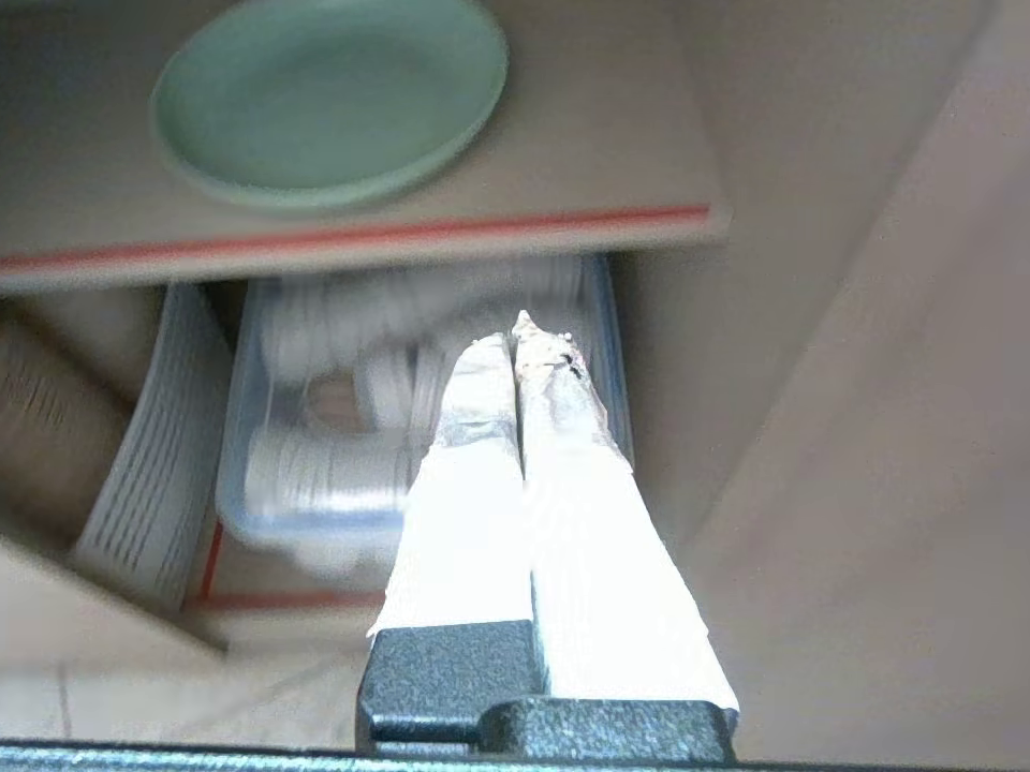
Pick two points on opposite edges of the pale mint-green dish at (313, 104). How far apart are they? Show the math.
Actual size ≈ 20.2 cm
Edges: (151, 104), (495, 104)
Size in pixels = 495 − 151 = 344 px
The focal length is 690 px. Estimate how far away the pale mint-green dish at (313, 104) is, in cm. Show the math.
Distance = focal length × actual size ÷ size in pixels = 690 × 20.2 ÷ 344 = 40.5 cm
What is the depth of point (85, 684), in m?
0.745
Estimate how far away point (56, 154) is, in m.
0.424
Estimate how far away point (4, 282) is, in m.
0.382
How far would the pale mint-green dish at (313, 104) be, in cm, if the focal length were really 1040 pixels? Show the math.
Distance = focal length × actual size ÷ size in pixels = 1040 × 20.2 ÷ 344 = 61.1 cm
